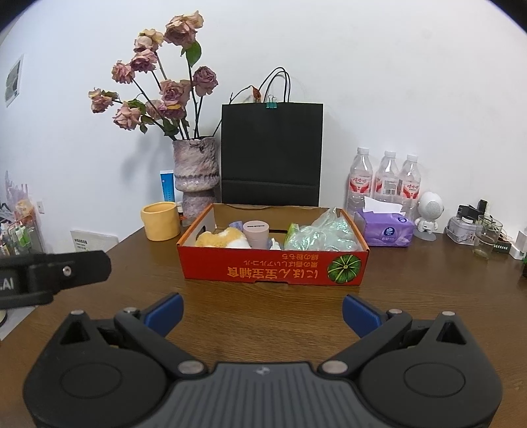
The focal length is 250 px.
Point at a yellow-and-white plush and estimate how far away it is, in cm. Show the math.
Location: (231, 238)
Endpoints: (198, 236), (246, 238)
Span in the image = √((246 − 198)² + (238 − 236)²) = 48 px
Actual span ≈ 9.8 cm
Depth = focal length × actual span ÷ span in the image = 250 × 9.8 ÷ 48 = 51.0 cm
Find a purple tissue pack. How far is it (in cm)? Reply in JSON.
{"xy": [379, 229], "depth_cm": 53.7}
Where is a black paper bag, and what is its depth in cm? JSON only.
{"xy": [271, 149], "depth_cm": 56.7}
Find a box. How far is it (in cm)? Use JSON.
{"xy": [238, 265], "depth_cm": 41.4}
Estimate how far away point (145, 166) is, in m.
0.80
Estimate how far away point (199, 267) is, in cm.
42.4
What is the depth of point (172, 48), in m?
0.59
